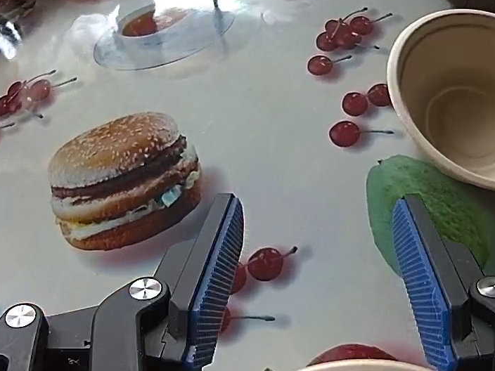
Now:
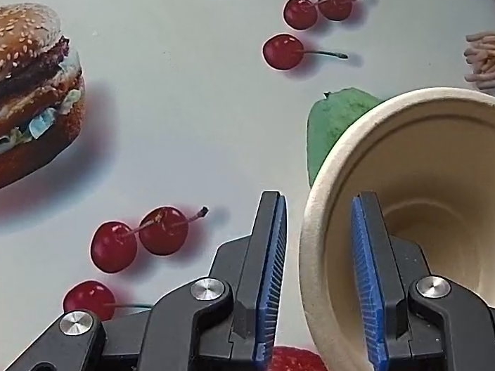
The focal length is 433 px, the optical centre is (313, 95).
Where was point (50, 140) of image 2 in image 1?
[179, 206]
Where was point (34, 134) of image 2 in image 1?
[166, 203]
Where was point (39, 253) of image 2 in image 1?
hidden
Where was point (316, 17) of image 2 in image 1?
[367, 105]
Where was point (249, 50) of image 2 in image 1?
[319, 134]
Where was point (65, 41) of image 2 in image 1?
[182, 138]
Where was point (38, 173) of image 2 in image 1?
[171, 230]
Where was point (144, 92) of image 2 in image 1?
[245, 170]
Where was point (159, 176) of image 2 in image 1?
[261, 226]
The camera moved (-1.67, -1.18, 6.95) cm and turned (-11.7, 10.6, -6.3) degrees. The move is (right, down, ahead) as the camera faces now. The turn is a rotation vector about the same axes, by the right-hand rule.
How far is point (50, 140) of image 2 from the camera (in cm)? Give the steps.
Same point in image 1: (179, 206)
Lens distortion: too large to triangulate
Estimated depth ≈ 14.7 cm
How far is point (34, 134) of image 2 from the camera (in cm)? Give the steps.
Same point in image 1: (166, 203)
Lens distortion: too large to triangulate
Estimated depth ≈ 14.6 cm
